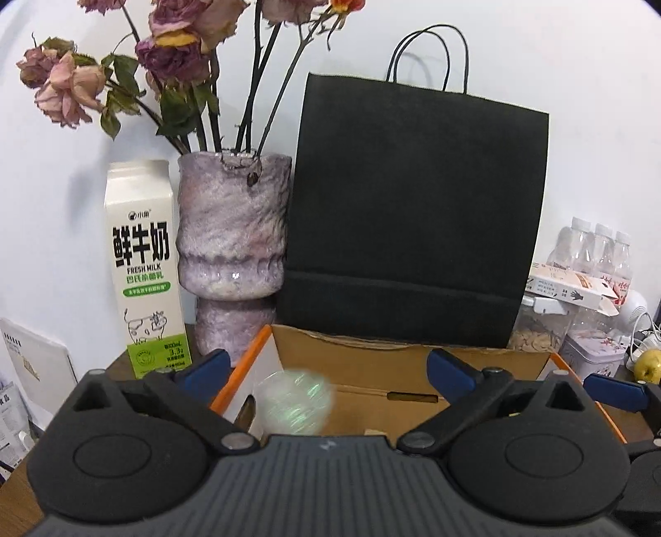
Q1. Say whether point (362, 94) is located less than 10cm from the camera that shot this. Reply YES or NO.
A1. NO

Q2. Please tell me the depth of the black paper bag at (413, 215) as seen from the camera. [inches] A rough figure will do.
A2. 11in

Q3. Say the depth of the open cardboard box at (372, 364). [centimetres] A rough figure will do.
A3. 31cm

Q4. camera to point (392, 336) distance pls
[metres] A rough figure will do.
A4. 0.31m

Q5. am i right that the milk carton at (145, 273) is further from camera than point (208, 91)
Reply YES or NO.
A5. YES

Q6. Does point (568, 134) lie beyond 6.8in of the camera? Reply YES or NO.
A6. YES

